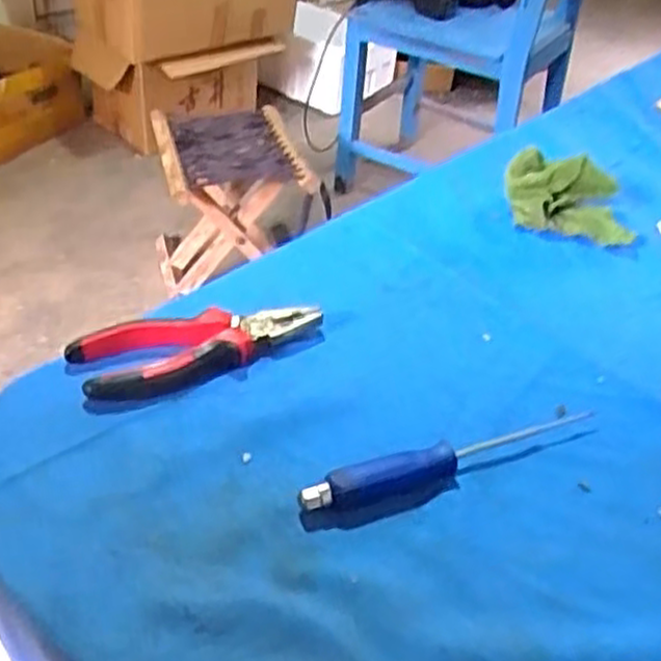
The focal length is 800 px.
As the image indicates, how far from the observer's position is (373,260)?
24.15 inches

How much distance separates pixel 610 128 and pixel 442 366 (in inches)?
18.64

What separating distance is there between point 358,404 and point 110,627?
0.643ft

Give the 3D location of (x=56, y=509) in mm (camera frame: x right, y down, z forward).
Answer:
(-142, 93, 412)

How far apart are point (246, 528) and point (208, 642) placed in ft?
0.21

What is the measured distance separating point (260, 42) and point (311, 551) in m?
1.95

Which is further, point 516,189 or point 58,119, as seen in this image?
point 58,119

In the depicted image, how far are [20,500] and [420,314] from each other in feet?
0.95

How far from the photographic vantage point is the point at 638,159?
802 mm

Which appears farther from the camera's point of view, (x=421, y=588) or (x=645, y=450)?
(x=645, y=450)

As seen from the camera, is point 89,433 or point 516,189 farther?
point 516,189

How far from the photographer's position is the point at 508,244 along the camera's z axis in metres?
0.66

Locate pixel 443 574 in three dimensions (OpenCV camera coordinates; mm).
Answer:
(56, 122, 397)

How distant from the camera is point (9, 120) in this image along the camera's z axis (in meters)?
2.01

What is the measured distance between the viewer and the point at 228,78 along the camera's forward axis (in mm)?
2249

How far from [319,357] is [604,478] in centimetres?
18.9

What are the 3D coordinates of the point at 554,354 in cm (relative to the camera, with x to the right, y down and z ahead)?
(15.1, 1.7, 54.1)

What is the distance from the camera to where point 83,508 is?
16.25 inches

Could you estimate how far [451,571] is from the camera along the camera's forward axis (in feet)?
1.31

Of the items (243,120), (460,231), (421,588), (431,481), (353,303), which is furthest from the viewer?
(243,120)

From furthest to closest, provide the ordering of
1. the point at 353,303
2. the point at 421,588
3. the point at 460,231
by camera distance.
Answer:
the point at 460,231 > the point at 353,303 > the point at 421,588

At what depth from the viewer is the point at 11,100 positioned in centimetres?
198.2

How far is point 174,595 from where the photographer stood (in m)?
0.38
